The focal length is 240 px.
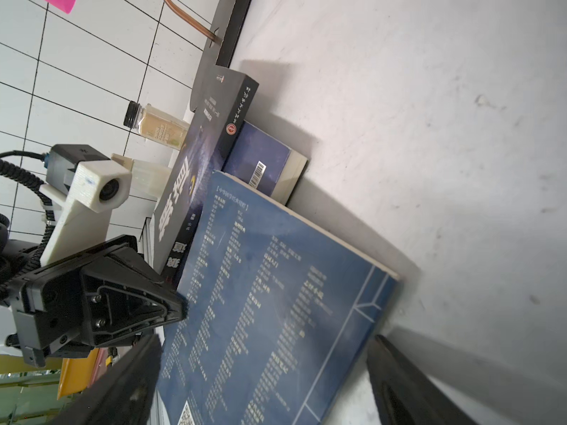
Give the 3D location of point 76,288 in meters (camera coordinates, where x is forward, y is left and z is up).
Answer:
(0.166, 0.156, -0.053)

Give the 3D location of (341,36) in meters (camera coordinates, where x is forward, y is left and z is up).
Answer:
(0.149, -0.035, 0.101)

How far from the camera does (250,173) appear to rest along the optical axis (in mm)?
177

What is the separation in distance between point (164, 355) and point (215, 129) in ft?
0.611

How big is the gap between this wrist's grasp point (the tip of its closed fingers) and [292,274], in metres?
0.035

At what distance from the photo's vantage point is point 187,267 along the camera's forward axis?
0.193 m

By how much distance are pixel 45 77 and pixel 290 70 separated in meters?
0.545

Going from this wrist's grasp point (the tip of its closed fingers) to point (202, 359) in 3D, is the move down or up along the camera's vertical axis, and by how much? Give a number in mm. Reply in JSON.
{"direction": "down", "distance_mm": 44}

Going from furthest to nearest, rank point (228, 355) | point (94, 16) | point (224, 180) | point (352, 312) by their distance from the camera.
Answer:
1. point (94, 16)
2. point (224, 180)
3. point (228, 355)
4. point (352, 312)

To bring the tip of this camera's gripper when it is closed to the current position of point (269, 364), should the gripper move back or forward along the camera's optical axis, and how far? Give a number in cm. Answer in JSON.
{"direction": "forward", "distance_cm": 2.6}

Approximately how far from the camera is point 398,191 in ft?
0.337

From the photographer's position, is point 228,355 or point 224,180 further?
point 224,180

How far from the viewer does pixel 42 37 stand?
1.330 feet

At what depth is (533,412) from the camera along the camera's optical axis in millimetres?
66

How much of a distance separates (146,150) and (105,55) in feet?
0.629

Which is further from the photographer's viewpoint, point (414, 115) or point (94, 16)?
point (94, 16)

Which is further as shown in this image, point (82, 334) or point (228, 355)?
point (82, 334)

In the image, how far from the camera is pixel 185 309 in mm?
185

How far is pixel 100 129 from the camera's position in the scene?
501 millimetres

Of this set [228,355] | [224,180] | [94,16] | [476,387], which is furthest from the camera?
[94,16]

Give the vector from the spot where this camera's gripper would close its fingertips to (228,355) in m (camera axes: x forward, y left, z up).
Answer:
(0.048, 0.027, -0.031)

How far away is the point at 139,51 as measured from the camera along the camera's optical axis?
49.2cm

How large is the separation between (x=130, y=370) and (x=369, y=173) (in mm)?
115

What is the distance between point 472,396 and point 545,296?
0.033 meters

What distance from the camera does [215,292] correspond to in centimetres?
16.2

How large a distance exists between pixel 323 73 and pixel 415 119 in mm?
76

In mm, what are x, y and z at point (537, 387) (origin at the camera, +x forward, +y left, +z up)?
(67, -65, -42)
